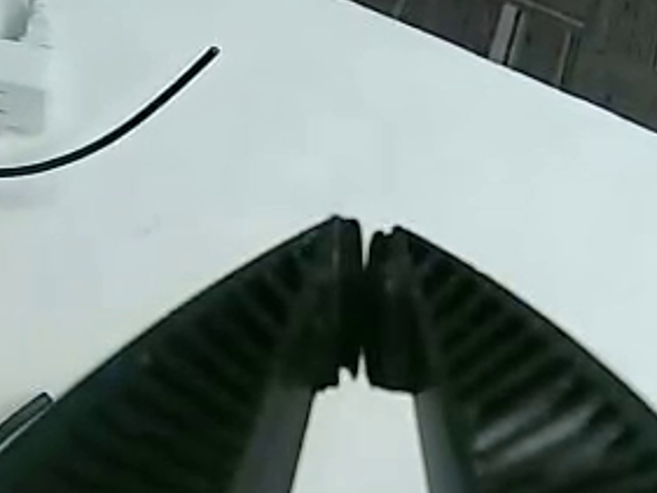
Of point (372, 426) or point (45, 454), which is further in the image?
point (372, 426)

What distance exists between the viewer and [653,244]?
1.504ft

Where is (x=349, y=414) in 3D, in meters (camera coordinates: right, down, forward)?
(0.008, 0.061, 0.395)

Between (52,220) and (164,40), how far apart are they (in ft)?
0.31

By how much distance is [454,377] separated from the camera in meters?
0.11

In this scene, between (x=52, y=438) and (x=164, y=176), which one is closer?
(x=52, y=438)

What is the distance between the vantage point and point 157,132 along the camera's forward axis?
0.43 m

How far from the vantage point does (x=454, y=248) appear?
0.43 meters

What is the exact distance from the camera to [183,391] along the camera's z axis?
10.7 centimetres

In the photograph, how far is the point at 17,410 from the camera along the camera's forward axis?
36.9 centimetres

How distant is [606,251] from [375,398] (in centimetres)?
12.7

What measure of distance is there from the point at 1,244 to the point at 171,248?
5.9 centimetres

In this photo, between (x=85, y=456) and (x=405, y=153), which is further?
(x=405, y=153)

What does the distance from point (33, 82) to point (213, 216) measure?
0.08 metres

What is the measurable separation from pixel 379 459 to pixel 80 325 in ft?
0.38

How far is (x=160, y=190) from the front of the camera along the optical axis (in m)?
0.41

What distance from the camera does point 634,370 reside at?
431 millimetres

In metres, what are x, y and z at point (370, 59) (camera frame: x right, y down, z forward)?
(0.018, -0.084, 0.467)

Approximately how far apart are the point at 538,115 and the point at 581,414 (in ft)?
1.27

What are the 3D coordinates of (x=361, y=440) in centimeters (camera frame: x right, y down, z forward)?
(1.2, 7.0, 39.3)

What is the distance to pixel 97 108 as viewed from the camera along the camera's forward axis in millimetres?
424
